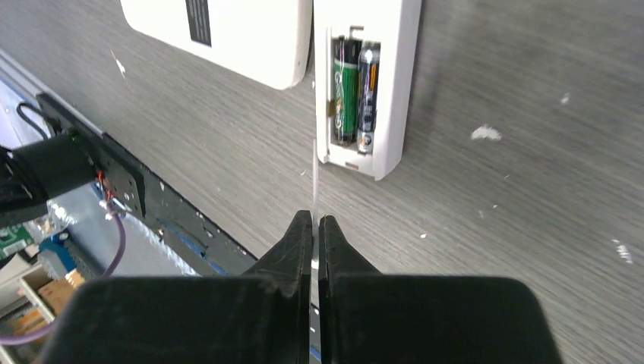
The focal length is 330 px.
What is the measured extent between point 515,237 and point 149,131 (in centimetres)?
29.1

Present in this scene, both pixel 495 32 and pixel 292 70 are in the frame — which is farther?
pixel 292 70

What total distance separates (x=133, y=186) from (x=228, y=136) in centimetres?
18.9

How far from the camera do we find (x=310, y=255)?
9.5 cm

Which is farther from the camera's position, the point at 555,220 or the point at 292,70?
the point at 292,70

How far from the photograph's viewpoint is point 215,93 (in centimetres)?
21.3

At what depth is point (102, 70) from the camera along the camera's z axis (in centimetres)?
29.1

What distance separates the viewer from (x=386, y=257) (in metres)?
0.19

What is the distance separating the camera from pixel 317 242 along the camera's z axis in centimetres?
10.9

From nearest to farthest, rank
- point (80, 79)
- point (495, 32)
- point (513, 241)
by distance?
point (495, 32), point (513, 241), point (80, 79)

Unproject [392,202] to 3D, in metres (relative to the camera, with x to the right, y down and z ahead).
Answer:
(0.035, 0.010, 0.171)

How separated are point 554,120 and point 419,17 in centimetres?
6.0

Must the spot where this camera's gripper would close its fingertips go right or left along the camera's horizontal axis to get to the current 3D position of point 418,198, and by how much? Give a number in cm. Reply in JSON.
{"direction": "right", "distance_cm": 4.9}

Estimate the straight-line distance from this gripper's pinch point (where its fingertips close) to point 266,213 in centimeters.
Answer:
10.1

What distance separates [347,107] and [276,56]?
0.04 m

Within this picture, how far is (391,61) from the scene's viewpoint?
11.5 cm

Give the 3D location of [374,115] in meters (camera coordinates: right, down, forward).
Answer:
(0.020, -0.027, 0.130)

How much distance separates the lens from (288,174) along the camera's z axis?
0.681 feet

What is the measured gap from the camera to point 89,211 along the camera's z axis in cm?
54.4

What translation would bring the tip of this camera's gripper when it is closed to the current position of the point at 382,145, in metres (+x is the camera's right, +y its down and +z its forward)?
(0.027, -0.032, -0.016)

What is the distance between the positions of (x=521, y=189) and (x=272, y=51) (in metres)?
0.12

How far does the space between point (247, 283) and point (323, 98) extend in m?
0.11

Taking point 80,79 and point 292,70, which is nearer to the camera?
point 292,70

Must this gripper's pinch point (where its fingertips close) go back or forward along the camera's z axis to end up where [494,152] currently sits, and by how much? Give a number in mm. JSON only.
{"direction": "back", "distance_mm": 20}

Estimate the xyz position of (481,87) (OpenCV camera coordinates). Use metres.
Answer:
(0.059, -0.036, 0.121)

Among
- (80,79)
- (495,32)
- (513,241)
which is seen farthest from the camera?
(80,79)

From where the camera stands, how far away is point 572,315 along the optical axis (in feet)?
0.47
